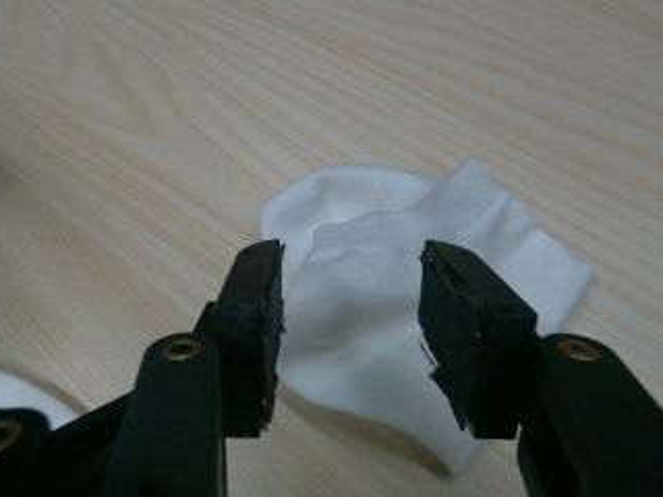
Operator: I need the depth offset of pixel (301, 330) relative to pixel (253, 340), please. Measure in cm. Tell me briefly.
Robot: Close to 5.7 cm.
Operator: How far is pixel (218, 121) from me, looking through this camera, in cm? Tell me briefly.
Robot: Depth: 19.2 cm.
Operator: Compare the depth of pixel (266, 59) and pixel (651, 203). Which is farther? Answer in a sentence.
Robot: I think pixel (266, 59).
Operator: What's the range from the camera to pixel (123, 21), in cm? Answer in a sentence.
Robot: The camera is 21.8 cm from pixel (123, 21).
